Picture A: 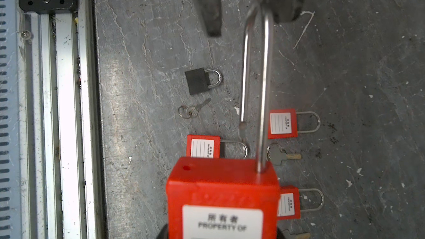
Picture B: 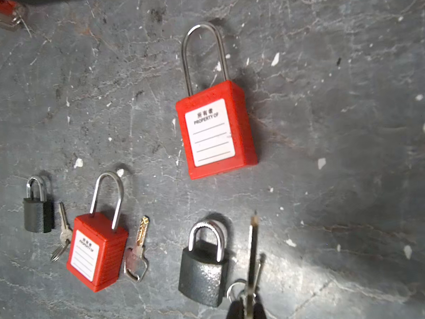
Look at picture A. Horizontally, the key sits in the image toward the right.
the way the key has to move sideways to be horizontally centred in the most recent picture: right.
